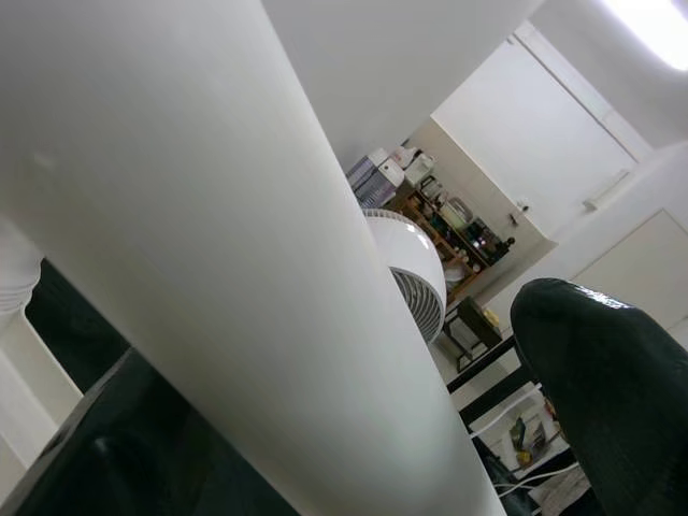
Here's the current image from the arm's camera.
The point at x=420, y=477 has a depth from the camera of 0.07m.
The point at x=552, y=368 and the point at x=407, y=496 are 0.04m apart.
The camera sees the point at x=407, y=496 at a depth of 0.07m.
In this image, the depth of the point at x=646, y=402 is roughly 0.06m.
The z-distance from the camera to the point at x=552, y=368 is 0.08m.
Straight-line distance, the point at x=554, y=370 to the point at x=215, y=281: 0.06m.
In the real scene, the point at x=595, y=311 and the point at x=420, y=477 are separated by 0.04m, point to point.
